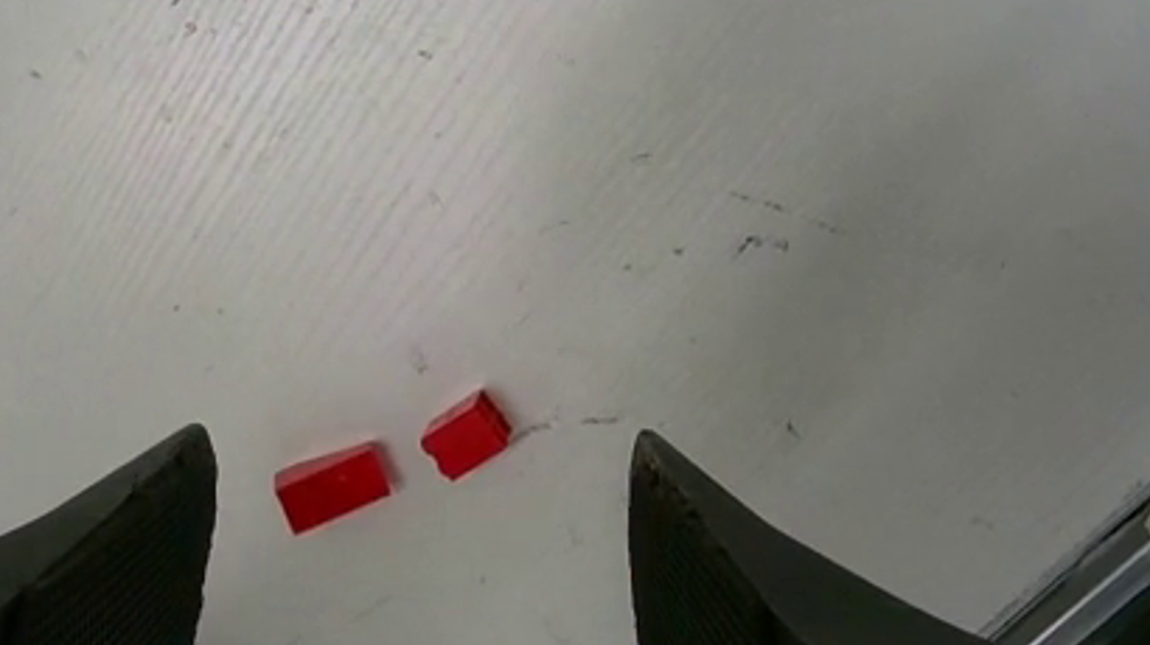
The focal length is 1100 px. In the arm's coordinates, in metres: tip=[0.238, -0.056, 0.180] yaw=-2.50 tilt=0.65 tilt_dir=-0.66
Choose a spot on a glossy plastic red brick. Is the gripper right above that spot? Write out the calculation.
Glossy plastic red brick: at (335, 486)
Going straight down, the gripper lands at: (562, 237)
Gap right in the picture ≈ -0.065 m
Gap up in the picture ≈ -0.077 m
Picture right, in the arm's axes = (cos(yaw), sin(yaw)) = (cos(-2.50), sin(-2.50)) = (-0.801, -0.598)
Picture up, in the arm's axes = (-sin(yaw), cos(yaw)) = (0.598, -0.801)
Move = gap right · picture right + gap up · picture up = -0.065 · (-0.801, -0.598) + (-0.077) · (0.598, -0.801) = (0.006, 0.101) m
Target = tip + move = (0.238, -0.056) + (0.006, 0.101) = (0.244, 0.045) m
Length of the move = √(0.006² + 0.101²) = 0.101 m
Lined up (within 0.02 m)? 0.101 ≥ 0.02, so no
